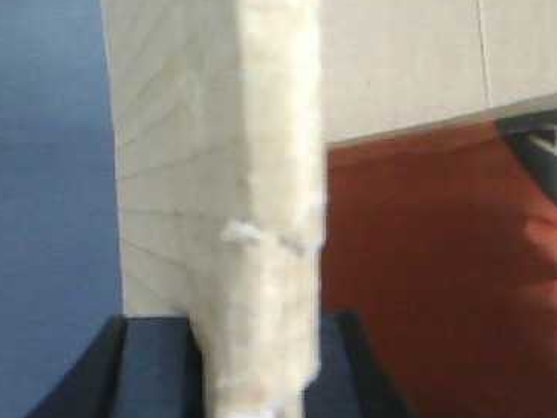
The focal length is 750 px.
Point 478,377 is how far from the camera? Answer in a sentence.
The depth of point 478,377 is 16.5 cm.
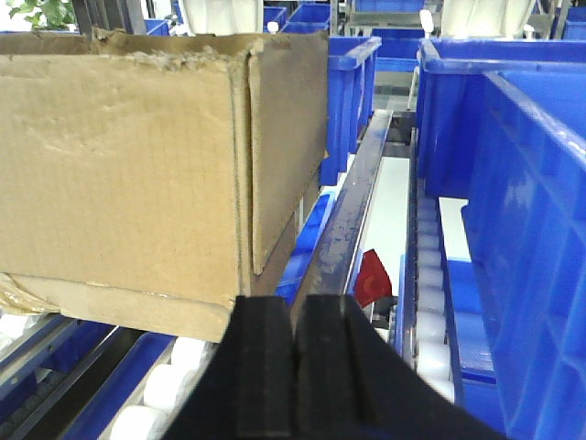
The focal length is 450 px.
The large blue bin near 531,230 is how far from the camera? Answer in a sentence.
The depth of the large blue bin near 531,230 is 27.1 cm.
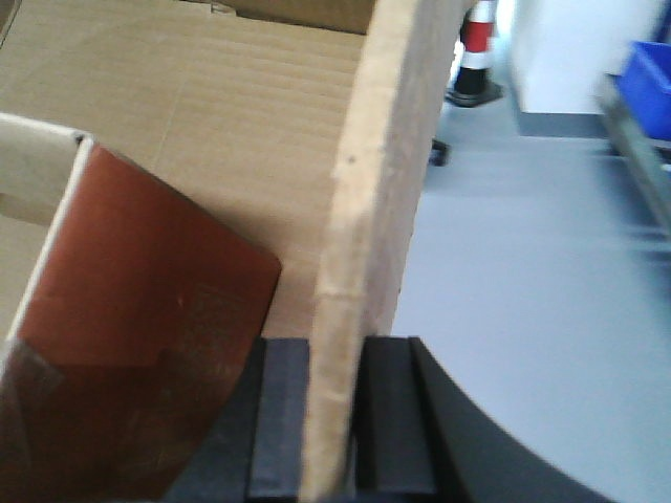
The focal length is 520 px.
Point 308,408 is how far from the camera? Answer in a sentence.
The depth of point 308,408 is 8.2 cm.
